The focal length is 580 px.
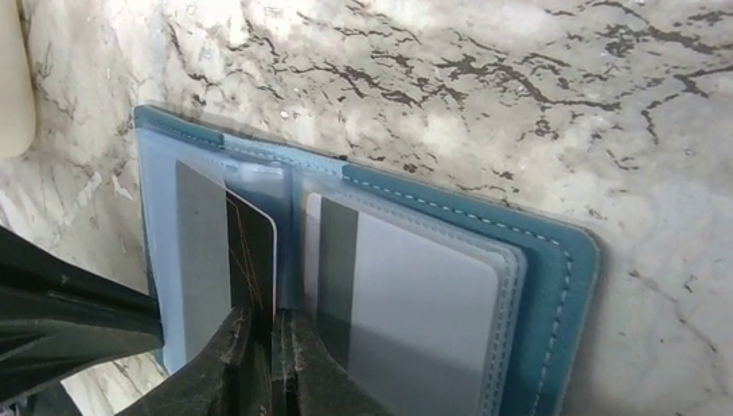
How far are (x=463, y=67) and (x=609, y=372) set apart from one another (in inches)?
2.33

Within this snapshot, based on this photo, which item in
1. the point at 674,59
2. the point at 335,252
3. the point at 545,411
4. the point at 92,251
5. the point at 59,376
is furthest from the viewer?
the point at 92,251

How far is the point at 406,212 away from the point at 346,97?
0.097 ft

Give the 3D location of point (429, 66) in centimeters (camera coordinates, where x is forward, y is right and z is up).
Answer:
(11.6, 1.2, 2.7)

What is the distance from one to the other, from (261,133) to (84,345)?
0.105 metres

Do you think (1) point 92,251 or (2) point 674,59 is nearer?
(2) point 674,59

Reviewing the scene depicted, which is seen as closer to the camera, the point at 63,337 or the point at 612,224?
the point at 612,224

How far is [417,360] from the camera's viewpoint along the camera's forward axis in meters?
0.125

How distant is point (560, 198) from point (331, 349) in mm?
67

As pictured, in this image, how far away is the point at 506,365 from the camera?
0.113 meters

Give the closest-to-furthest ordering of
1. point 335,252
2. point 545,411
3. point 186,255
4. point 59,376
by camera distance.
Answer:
point 545,411 < point 335,252 < point 186,255 < point 59,376

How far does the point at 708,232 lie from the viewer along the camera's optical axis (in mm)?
90

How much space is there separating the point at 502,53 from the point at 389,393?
76 millimetres

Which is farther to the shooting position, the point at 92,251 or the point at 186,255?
the point at 92,251

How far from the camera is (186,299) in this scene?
0.181 metres

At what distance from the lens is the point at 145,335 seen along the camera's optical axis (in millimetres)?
196

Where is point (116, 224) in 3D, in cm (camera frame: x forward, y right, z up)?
(23.5, -10.6, -0.7)

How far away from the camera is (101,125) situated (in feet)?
0.740

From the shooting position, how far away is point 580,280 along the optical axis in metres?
0.102

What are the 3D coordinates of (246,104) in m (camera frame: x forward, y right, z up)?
(0.158, -0.033, 0.028)

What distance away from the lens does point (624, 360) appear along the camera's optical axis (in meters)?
0.101

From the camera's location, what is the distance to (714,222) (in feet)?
0.291

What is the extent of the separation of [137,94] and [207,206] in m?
0.065
